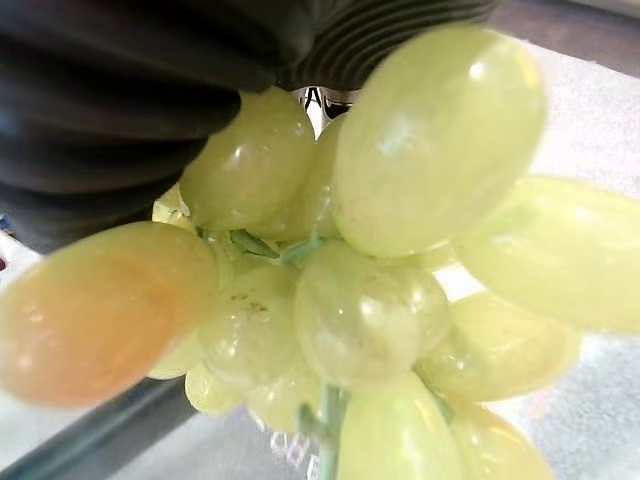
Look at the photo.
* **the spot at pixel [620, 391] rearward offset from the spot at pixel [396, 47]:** 0.158m
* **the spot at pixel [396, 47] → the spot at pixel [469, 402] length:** 0.081m
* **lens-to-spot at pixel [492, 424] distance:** 0.077m
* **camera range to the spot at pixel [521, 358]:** 0.076m
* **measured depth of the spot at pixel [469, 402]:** 0.077m
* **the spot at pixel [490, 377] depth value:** 0.077m
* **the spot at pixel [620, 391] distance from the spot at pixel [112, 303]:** 0.316m
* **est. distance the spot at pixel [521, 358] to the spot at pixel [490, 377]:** 0.008m
